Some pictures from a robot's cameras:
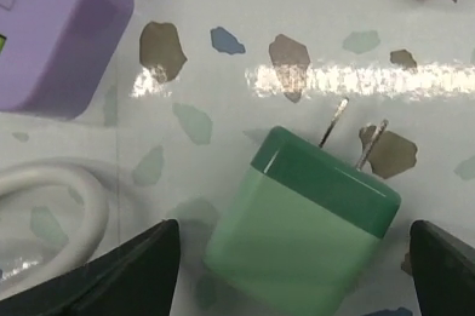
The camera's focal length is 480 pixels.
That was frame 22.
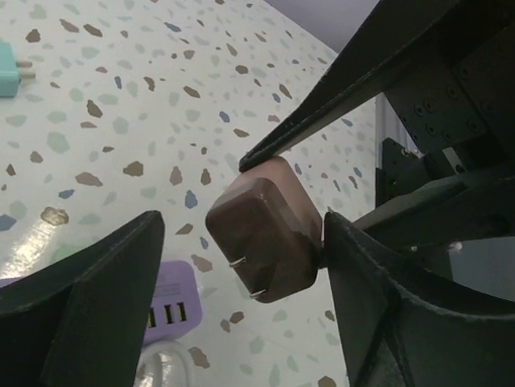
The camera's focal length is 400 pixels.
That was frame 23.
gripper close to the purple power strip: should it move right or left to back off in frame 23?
Right
